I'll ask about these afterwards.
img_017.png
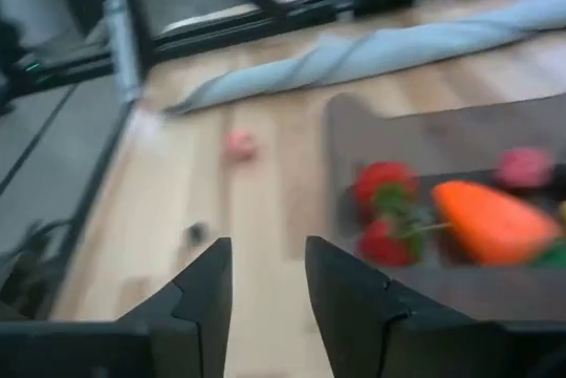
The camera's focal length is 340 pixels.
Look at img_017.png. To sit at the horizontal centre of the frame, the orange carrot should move left.
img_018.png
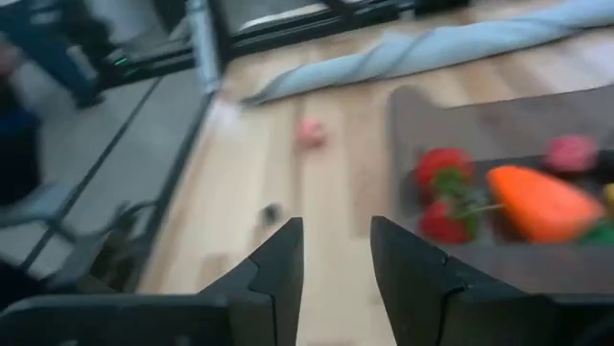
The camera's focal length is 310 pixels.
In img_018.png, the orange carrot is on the right.
